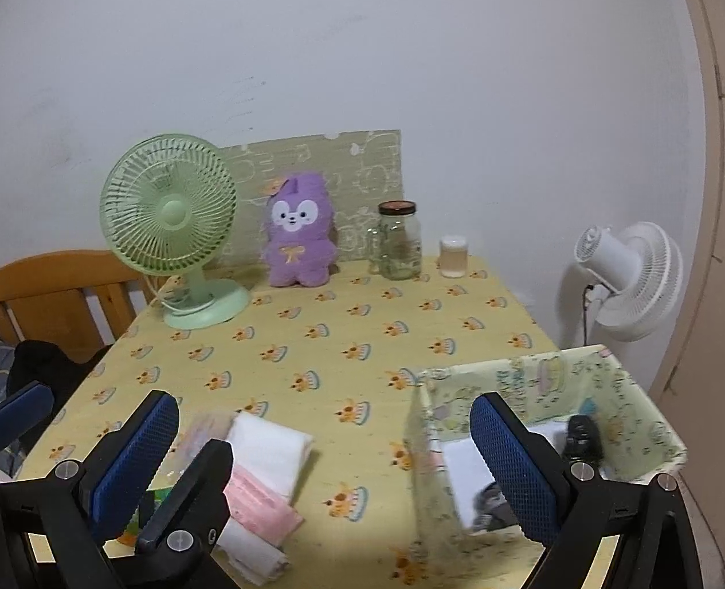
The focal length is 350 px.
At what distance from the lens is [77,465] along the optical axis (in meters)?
0.057

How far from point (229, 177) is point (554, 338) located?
36.79 inches

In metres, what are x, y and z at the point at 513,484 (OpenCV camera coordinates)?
(0.042, 0.051, 0.080)

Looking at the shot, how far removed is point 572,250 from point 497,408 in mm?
884

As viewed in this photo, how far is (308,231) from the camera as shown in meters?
0.643

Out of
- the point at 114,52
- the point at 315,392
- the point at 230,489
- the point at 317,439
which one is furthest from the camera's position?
the point at 114,52

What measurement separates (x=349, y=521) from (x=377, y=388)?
176 millimetres

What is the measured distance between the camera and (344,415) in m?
0.372

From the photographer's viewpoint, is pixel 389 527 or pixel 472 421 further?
pixel 389 527

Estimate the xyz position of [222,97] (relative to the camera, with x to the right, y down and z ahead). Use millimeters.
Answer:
(-276, -406, 602)

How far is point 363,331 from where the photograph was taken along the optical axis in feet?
1.719

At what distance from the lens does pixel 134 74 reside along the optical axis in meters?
0.544

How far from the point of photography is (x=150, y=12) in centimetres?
48.0

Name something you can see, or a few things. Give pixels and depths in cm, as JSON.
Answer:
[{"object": "rolled white cloth", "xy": [252, 553], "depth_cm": 20.7}, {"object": "patterned fabric box", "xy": [544, 376], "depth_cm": 28.6}, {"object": "pink pack", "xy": [263, 507], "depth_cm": 23.7}, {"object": "folded white cloth", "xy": [269, 450], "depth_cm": 26.4}]

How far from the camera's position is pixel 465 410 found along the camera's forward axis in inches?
11.56

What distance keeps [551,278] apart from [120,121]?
1.117m

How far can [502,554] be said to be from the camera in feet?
0.509

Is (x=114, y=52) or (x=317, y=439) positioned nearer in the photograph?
(x=317, y=439)
